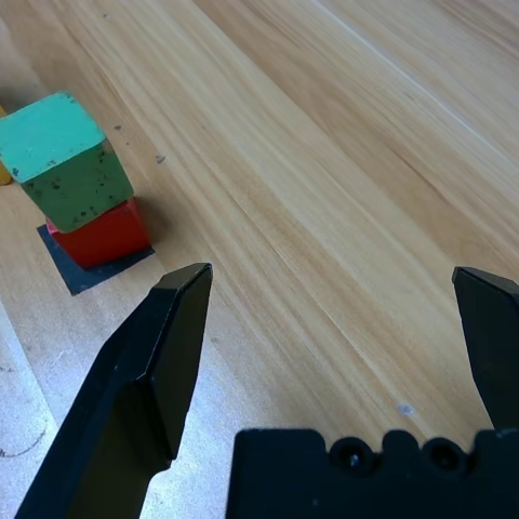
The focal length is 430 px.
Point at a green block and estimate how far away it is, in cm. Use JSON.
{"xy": [51, 146], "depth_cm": 17.6}
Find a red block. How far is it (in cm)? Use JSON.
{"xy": [116, 235], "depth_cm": 22.2}
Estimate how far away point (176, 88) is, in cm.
30.8
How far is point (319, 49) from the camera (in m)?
0.326
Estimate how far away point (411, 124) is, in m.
0.287
